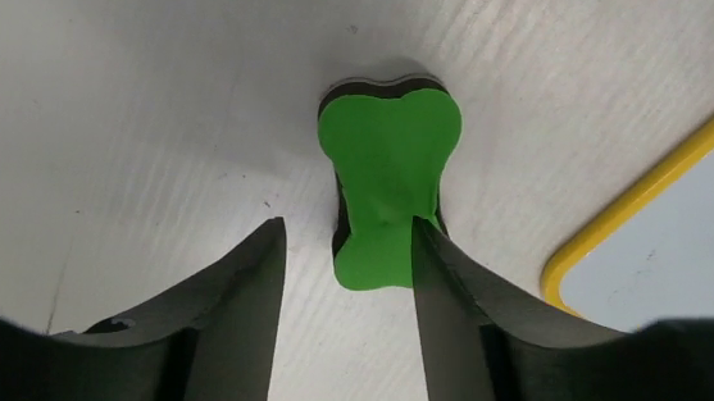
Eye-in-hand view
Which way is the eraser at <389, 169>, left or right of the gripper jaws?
Right.
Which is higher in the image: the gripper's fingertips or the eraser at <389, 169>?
The eraser at <389, 169>.
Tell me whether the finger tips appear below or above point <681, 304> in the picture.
Above.
